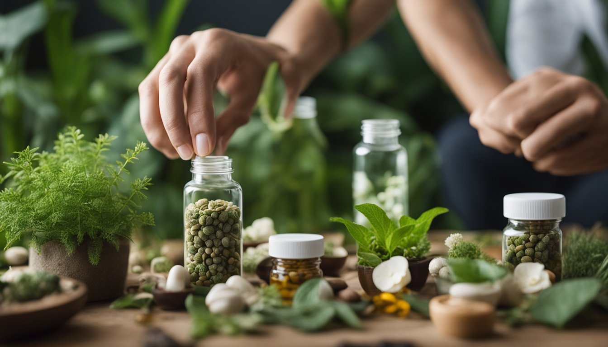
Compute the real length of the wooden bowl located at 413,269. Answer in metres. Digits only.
0.056
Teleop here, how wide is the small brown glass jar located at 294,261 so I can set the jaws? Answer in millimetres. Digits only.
45
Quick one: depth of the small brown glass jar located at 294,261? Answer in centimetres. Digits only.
73.2
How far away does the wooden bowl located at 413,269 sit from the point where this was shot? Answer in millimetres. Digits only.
756
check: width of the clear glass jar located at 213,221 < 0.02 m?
No.
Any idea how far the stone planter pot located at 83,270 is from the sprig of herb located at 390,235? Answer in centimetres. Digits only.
24.7
